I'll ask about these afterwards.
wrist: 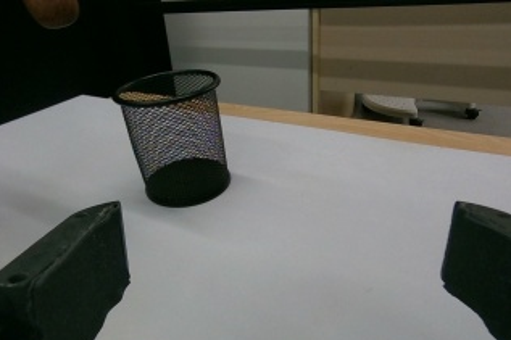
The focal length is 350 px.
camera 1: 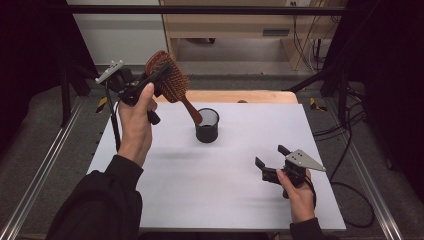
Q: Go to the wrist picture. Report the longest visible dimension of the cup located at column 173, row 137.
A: around 0.126 m
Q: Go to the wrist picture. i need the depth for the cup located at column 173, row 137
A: Roughly 0.282 m.
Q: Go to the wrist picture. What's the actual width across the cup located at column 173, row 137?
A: About 0.076 m across.
